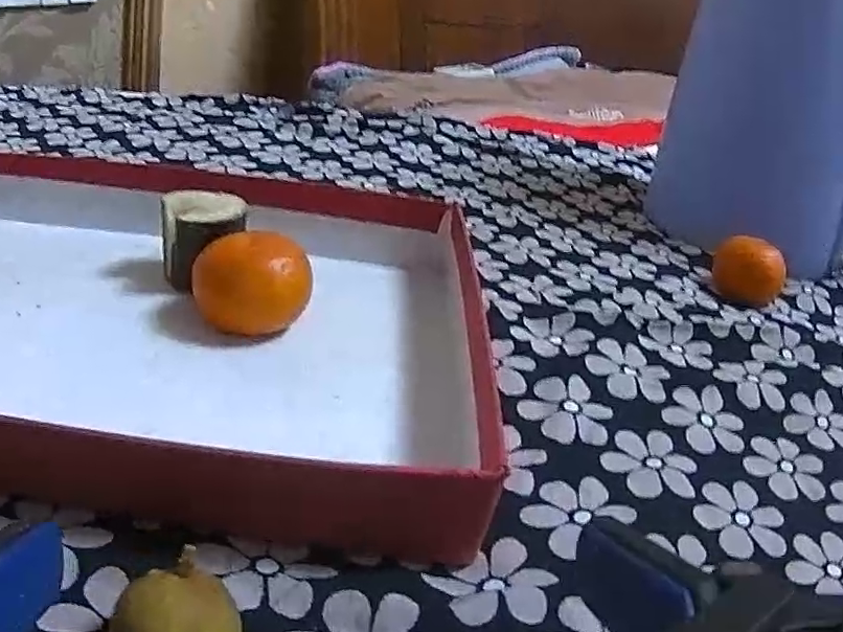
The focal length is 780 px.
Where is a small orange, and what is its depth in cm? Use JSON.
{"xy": [251, 279], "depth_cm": 27.9}
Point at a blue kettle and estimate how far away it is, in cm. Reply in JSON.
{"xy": [769, 133], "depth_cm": 41.7}
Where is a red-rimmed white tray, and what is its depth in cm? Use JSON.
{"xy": [54, 374], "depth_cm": 26.1}
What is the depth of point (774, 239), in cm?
43.2
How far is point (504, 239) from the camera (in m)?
0.42
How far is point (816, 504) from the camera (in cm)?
23.1
